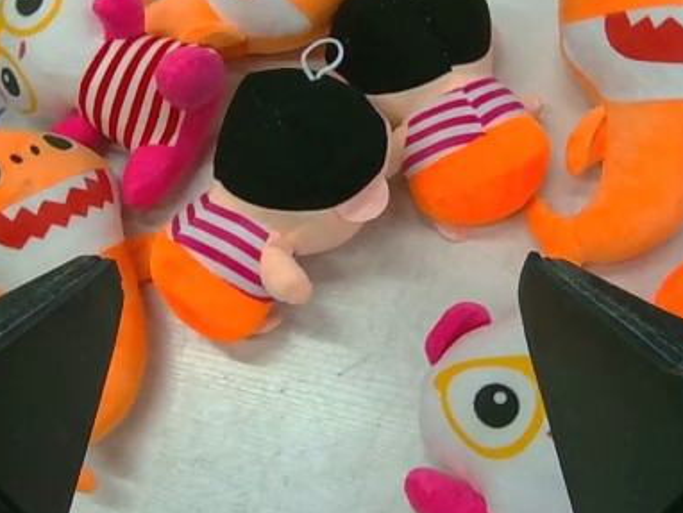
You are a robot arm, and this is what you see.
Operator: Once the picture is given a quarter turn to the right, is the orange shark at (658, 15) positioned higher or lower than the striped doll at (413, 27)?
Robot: lower
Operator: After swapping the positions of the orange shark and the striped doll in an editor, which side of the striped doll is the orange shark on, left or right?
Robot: left
